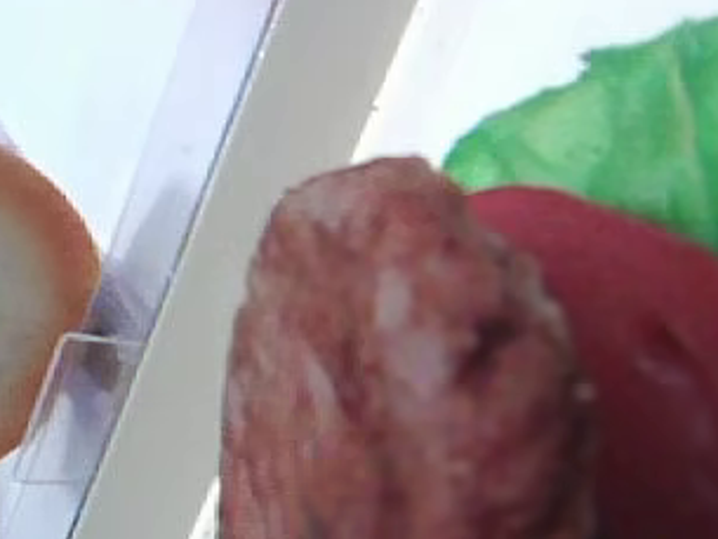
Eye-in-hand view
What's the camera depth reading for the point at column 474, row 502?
The distance from the camera to the point at column 474, row 502 comes out to 3.4 inches.
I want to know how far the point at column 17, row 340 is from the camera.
The camera is separated from the point at column 17, row 340 by 11.0 inches.
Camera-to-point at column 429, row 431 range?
The distance from the camera to the point at column 429, row 431 is 3.5 inches.
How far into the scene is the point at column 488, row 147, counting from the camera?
The camera sees the point at column 488, row 147 at a depth of 6.6 inches.
